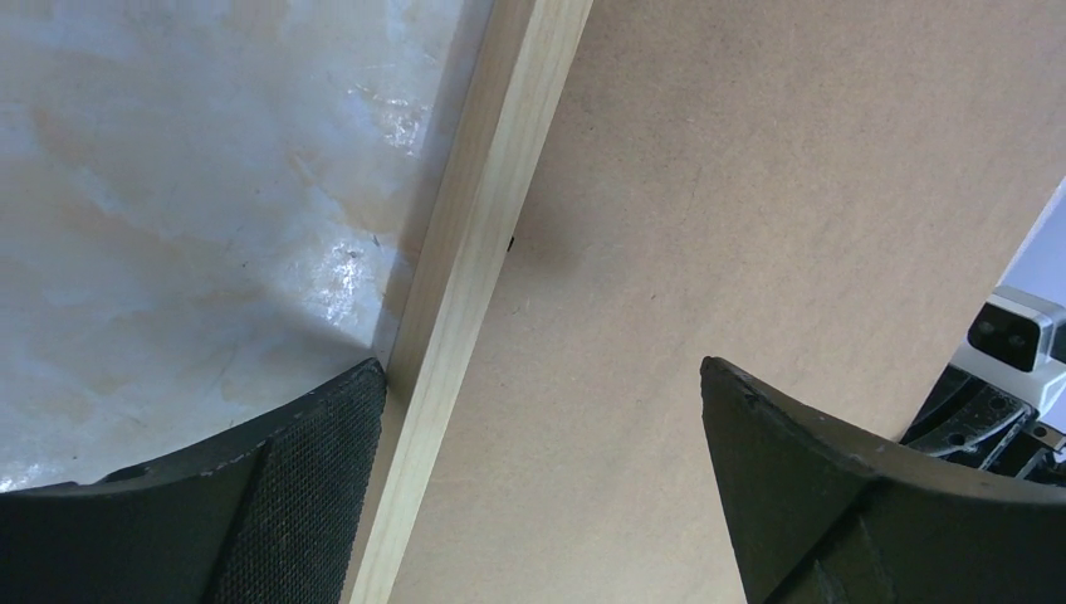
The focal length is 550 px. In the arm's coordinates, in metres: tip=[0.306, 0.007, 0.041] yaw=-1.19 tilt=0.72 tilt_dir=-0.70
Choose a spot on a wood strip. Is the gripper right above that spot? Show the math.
Wood strip: at (534, 25)
Spot straight below the gripper: (497, 335)
Error right in the image ≈ 0.007 m
Error up in the image ≈ 0.084 m
Image right, in the arm's axes = (cos(yaw), sin(yaw)) = (cos(-1.19), sin(-1.19)) = (0.372, -0.928)
Image up, in the arm's axes = (-sin(yaw), cos(yaw)) = (0.928, 0.372)
Move = error right · image right + error up · image up = 0.007 · (0.372, -0.928) + 0.084 · (0.928, 0.372) = (0.081, 0.025) m
Target = tip + move = (0.306, 0.007) + (0.081, 0.025) = (0.387, 0.032) m
Length of the move = √(0.081² + 0.025²) = 0.085 m
Lined up (within 0.02 m)? 0.085 ≥ 0.02, so no
